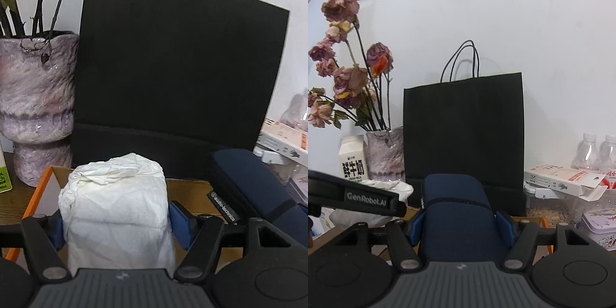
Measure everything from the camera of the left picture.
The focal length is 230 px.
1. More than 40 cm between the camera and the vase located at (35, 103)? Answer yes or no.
no
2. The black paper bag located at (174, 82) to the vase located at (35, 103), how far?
17.4 cm
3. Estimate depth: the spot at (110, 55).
24.9 cm
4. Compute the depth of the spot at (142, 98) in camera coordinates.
27.6 cm
